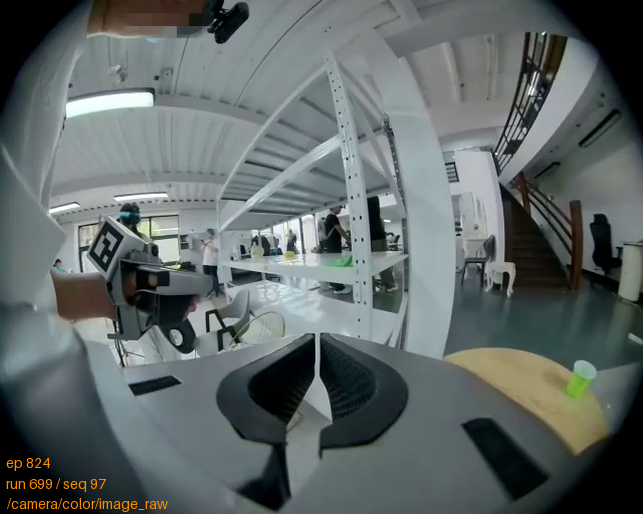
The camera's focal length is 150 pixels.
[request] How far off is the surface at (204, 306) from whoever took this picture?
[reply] About 2882 mm.
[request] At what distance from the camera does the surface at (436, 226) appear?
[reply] 605 mm from the camera.
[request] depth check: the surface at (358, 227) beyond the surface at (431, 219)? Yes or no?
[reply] no
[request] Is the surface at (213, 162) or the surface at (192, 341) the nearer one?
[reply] Closer: the surface at (192, 341)
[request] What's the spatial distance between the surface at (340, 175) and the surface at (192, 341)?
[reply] Looks like 1666 mm.
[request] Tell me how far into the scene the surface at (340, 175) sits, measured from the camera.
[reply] 718 mm.
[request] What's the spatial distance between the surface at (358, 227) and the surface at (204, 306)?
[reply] It comes to 3891 mm.
